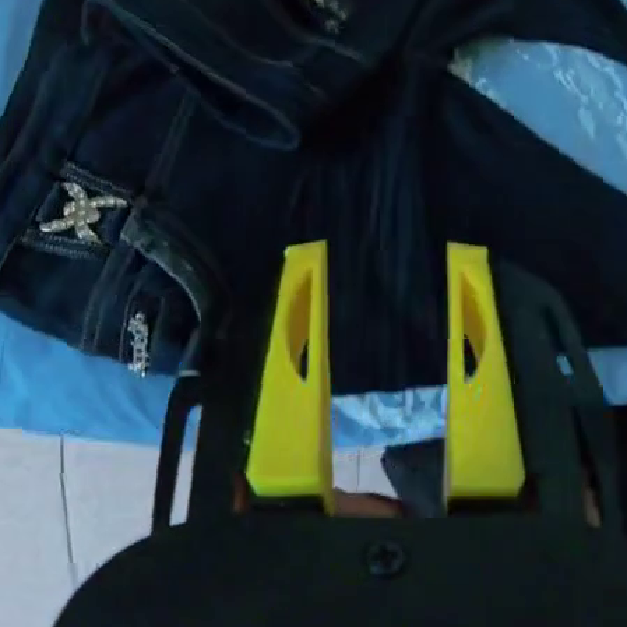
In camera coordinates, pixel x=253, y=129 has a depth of 30.6 cm.
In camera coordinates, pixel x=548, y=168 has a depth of 43.3 cm.
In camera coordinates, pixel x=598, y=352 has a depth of 43.3 cm.
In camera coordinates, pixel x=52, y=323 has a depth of 25.2 cm.
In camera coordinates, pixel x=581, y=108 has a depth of 49.3 cm.
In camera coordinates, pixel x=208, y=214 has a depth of 29.2 cm.
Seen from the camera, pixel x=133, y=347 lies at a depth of 26.1 cm.
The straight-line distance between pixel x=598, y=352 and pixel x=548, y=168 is 26.1 cm.
